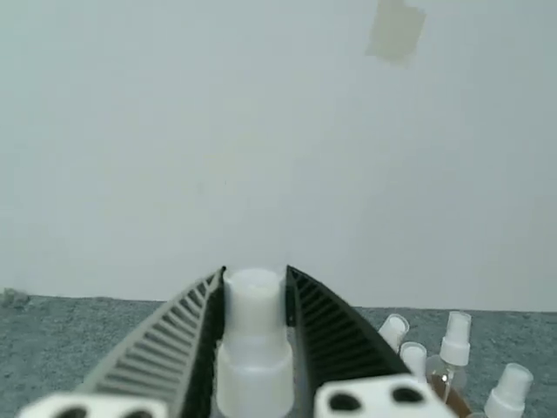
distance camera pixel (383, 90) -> About 45.9cm.
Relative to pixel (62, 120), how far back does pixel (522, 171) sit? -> 7.0cm behind.
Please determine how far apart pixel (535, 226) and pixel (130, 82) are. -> Estimated: 56.3cm.
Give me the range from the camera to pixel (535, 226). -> It's 55.5cm away.
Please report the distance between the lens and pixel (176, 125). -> Estimated at 45.6cm.
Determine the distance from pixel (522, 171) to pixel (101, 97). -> Around 52.8cm, point to point.
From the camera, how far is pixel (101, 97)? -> About 43.8cm.
